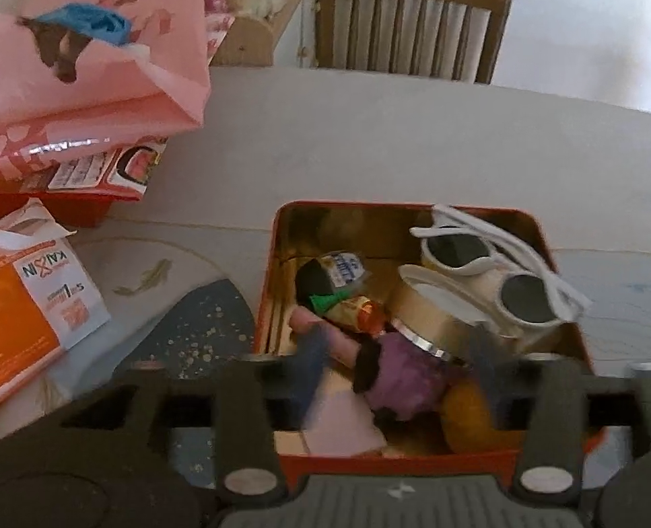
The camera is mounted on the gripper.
Operator: Depth to pixel (x=15, y=66), please. Answer in meters.
Robot: 0.282
Operator: between pixel (x=508, y=403) and pixel (x=137, y=311) which is further from camera
Robot: pixel (x=137, y=311)
Operator: please estimate depth for pixel (x=48, y=374)
Answer in meters.
Robot: 0.306
Operator: In this image, which is closer: pixel (x=107, y=24) or pixel (x=3, y=118)?
Robot: pixel (x=3, y=118)
Operator: Tell me the distance from the viewpoint to pixel (x=548, y=368). Answer in meters.
Robot: 0.093
